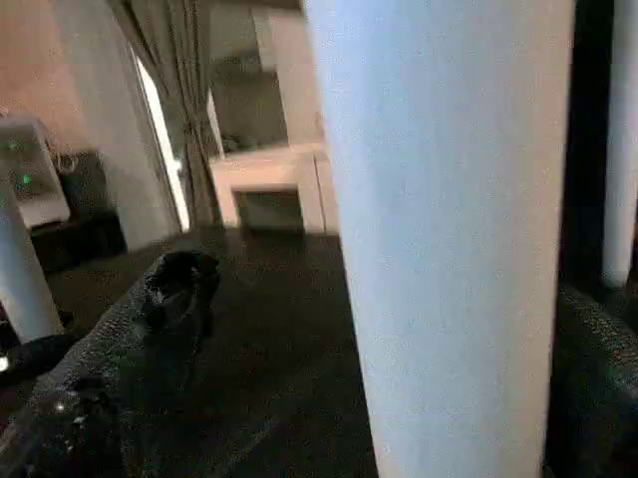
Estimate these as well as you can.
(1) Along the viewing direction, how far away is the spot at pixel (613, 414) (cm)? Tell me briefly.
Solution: I'd say 5.6 cm.
